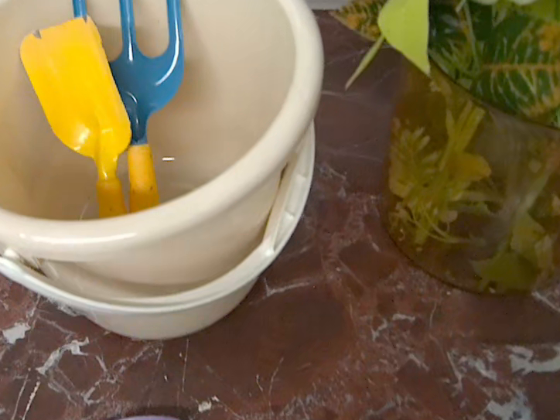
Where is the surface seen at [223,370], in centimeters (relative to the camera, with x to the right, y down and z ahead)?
(-4.3, 10.6, 36.7)

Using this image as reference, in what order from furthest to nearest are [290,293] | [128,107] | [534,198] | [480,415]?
[290,293] > [480,415] > [128,107] > [534,198]

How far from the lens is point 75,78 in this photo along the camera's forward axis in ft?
1.032

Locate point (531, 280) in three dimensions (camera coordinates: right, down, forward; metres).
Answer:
(0.158, 0.043, 0.387)

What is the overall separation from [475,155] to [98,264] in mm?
204

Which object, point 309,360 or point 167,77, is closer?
point 167,77

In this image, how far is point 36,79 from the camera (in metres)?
0.321

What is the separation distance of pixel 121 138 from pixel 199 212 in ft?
0.449

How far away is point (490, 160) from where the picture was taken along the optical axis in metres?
0.301

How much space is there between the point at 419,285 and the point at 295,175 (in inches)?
5.57

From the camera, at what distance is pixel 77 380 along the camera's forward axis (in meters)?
0.356

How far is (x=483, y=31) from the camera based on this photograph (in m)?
0.273

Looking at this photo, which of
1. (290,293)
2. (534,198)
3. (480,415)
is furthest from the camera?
(290,293)

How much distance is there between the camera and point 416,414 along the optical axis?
14.13 inches

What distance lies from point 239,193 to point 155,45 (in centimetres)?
18.0

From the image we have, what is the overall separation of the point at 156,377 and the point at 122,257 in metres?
0.161

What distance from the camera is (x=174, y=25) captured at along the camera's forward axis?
0.336m

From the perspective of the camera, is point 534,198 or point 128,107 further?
point 128,107

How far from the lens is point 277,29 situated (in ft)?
0.979

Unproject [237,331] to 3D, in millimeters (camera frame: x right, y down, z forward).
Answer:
(-35, 82, 382)

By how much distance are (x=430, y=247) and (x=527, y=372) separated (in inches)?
3.63

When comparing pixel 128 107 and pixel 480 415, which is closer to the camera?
pixel 128 107

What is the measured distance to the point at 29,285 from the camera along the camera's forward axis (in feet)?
0.712
